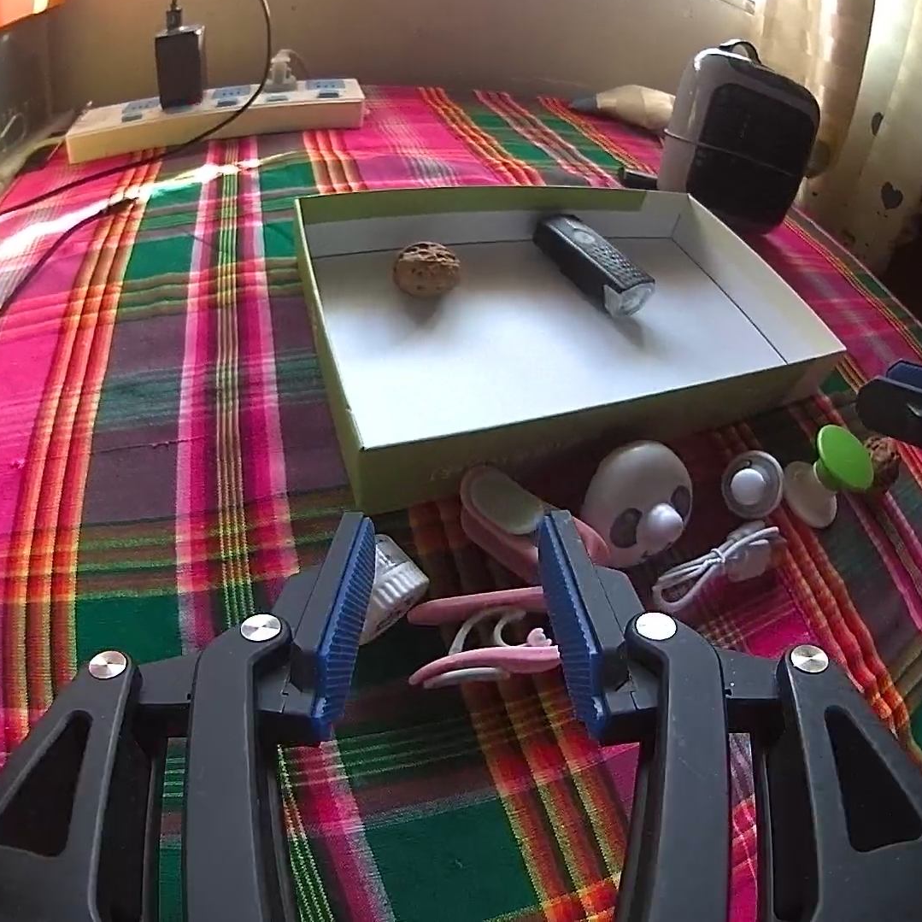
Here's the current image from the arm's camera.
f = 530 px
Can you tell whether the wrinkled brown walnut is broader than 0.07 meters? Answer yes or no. No.
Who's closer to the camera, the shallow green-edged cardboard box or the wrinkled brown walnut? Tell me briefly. Looks like the shallow green-edged cardboard box.
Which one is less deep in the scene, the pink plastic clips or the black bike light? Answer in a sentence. The nearer one is the pink plastic clips.
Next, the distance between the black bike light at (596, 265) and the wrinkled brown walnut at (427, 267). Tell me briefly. Somewhere around 0.083 meters.
